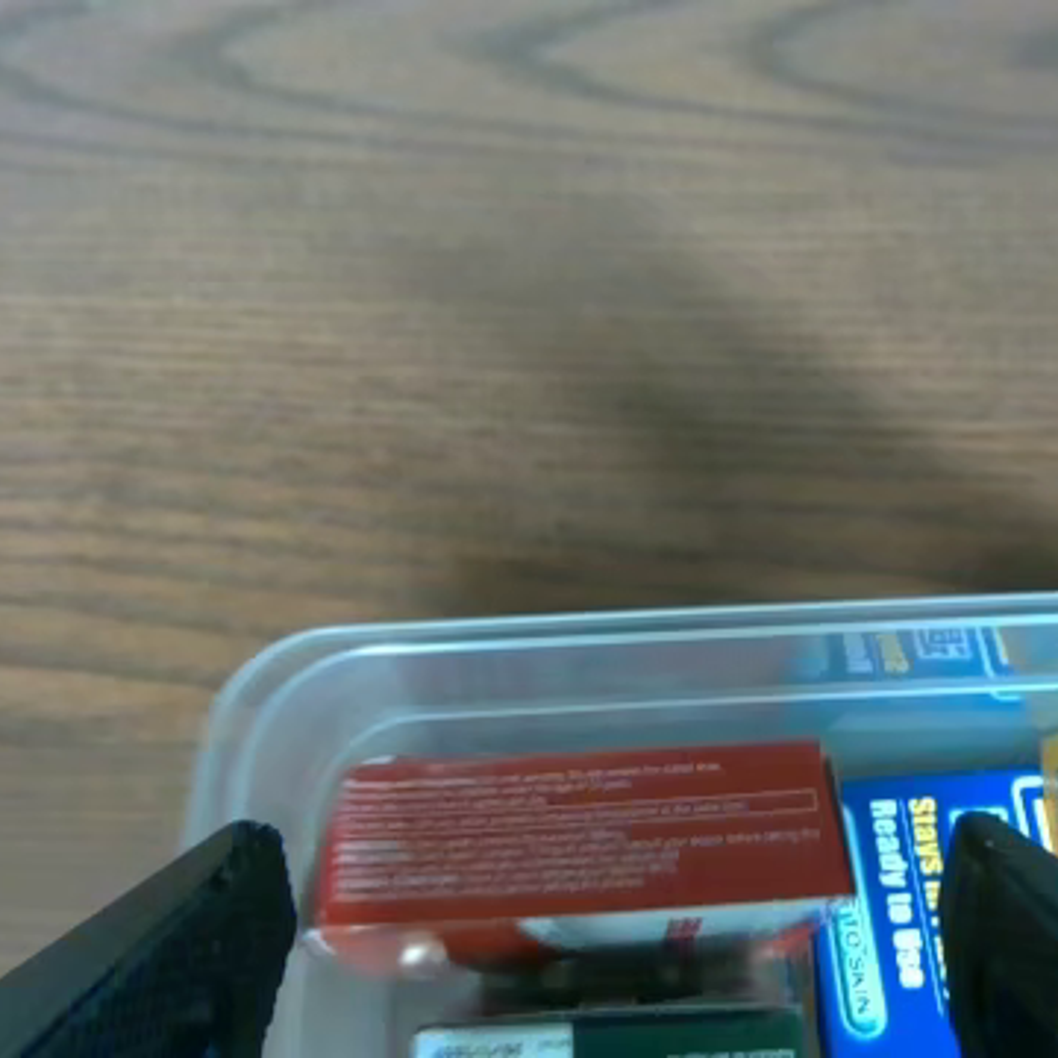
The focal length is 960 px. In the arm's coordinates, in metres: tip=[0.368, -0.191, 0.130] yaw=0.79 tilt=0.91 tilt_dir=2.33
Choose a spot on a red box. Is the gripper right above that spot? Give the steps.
Red box: pixel (509, 856)
Going straight down, the gripper lands at: (569, 916)
Error right in the image ~ -0.010 m
Error up in the image ~ 0.009 m
Image right, in the arm's axes = (cos(yaw), sin(yaw)) = (cos(0.79), sin(0.79)) = (0.704, 0.710)
Image up, in the arm's axes = (-sin(yaw), cos(yaw)) = (-0.710, 0.704)
Move = error right * image right + error up * image up = -0.010 * (0.704, 0.710) + 0.009 * (-0.710, 0.704) = (-0.013, -0.001) m
Target = tip + move = (0.368, -0.191) + (-0.013, -0.001) = (0.355, -0.192) m
Length of the move = sqrt((-0.013)**2 + (-0.001)**2) = 0.013 m
Lined up (within 0.02 m)? 0.013 < 0.02, so yes
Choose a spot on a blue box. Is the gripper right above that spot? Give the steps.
Blue box: pixel (883, 997)
Going straight down, the gripper lands at: (569, 916)
Error right in the image ~ 0.064 m
Error up in the image ~ -0.012 m
Image right, in the arm's axes = (cos(yaw), sin(yaw)) = (cos(0.79), sin(0.79)) = (0.704, 0.710)
Image up, in the arm's axes = (-sin(yaw), cos(yaw)) = (-0.710, 0.704)
Move = error right * image right + error up * image up = 0.064 * (0.704, 0.710) + (-0.012) * (-0.710, 0.704) = (0.054, 0.037) m
Target = tip + move = (0.368, -0.191) + (0.054, 0.037) = (0.422, -0.154) m
Length of the move = sqrt(0.054**2 + 0.037**2) = 0.065 m
Lined up (within 0.02 m)? 0.065 >= 0.02, so no
